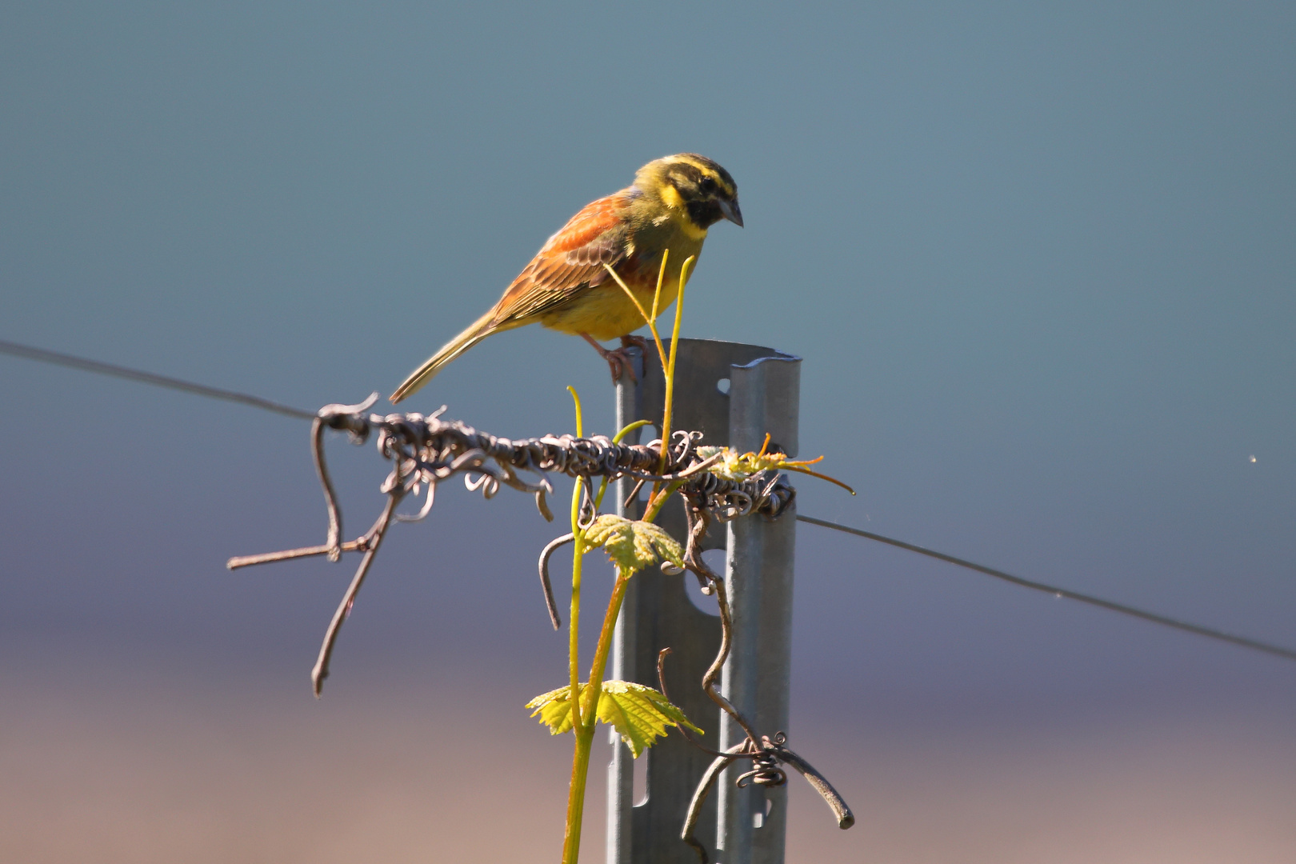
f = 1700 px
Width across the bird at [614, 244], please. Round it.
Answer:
4 centimetres.
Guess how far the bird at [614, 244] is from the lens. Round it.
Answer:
58 centimetres.
